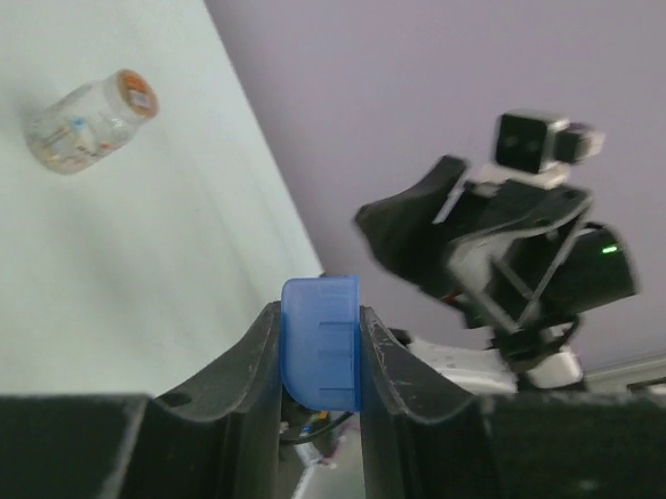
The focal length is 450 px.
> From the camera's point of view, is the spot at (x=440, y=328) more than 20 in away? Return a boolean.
true
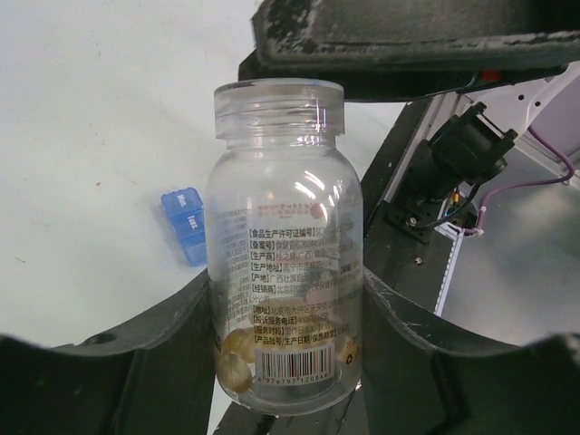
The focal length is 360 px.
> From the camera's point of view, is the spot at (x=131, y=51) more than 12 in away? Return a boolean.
true
